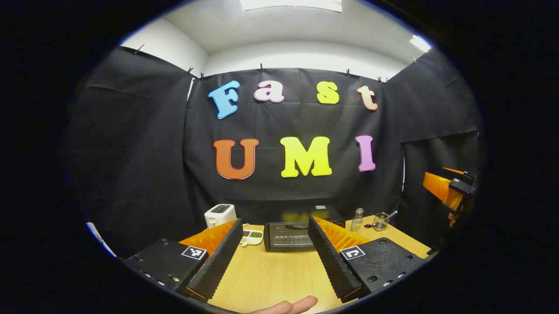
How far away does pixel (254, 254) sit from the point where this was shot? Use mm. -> 469 millimeters.
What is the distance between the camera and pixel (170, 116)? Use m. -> 0.675 meters.
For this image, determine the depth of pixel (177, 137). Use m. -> 0.755 meters.
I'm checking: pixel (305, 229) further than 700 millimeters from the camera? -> Nope.
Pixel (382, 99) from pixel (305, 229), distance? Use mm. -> 1230 millimeters.
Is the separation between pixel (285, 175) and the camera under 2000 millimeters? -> Yep.
